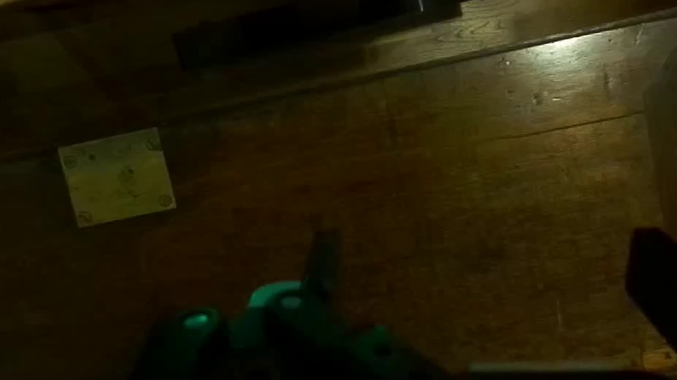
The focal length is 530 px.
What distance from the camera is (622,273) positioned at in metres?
0.433

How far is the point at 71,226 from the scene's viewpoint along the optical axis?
44.9cm

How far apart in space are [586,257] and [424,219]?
141 millimetres

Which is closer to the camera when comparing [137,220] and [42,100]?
[137,220]

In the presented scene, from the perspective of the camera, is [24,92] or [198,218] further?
[24,92]

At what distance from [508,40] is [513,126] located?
772 mm

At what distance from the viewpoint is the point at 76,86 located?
1.234m

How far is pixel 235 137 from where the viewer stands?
436 millimetres

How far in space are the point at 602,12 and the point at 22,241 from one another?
1141 mm

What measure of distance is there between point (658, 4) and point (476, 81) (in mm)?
956

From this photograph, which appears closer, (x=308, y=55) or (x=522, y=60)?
(x=522, y=60)

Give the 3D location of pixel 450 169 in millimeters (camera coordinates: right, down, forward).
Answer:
(92, -17, 430)

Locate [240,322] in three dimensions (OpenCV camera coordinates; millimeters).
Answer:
(-21, 29, 120)

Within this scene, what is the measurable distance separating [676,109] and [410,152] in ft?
0.730

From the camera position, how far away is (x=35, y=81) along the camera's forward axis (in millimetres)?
1240

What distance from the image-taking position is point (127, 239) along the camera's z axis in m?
0.449

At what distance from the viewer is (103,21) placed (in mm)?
1208

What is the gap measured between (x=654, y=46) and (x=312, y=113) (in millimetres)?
282

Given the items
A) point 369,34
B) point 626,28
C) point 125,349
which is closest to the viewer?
point 626,28

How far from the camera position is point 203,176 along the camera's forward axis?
44.0cm

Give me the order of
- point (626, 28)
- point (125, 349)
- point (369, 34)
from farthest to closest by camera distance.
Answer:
point (369, 34) → point (125, 349) → point (626, 28)

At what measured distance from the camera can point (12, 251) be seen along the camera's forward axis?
1.487 ft

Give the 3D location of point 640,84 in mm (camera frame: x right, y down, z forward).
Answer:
(246, -86, 414)
